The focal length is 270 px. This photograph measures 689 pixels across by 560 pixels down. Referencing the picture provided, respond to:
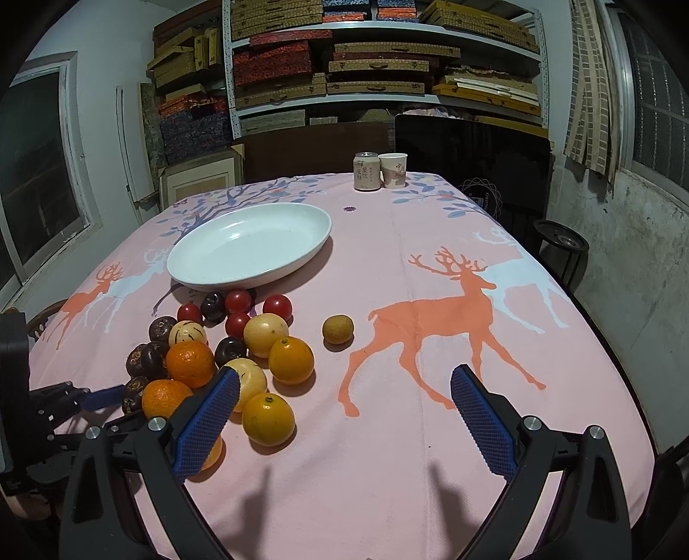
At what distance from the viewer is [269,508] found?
0.401ft

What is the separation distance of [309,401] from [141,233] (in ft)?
2.134

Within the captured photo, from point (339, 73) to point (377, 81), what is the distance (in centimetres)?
20.9

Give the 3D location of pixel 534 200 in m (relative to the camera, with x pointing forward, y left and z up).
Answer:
(1.293, -1.192, 0.590)

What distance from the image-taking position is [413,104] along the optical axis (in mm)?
1200

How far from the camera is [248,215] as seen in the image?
461 mm

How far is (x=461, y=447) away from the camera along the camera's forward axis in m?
0.150

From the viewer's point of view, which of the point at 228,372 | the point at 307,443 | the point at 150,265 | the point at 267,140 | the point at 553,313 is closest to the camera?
the point at 228,372

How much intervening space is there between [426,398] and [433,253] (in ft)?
0.742

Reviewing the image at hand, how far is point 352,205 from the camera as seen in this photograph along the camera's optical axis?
530 mm

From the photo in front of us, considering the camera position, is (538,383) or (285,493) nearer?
(285,493)

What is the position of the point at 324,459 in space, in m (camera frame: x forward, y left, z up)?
(0.154, 0.014, -0.112)

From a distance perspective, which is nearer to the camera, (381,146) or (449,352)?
(449,352)

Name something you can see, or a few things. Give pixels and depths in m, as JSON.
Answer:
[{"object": "paper cup", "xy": [394, 170], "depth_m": 0.585}, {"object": "can", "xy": [366, 171], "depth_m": 0.579}]

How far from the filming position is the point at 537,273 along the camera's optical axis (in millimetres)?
293

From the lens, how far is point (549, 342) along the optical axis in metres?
0.205

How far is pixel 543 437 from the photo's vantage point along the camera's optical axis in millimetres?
54

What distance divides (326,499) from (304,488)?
1.6cm
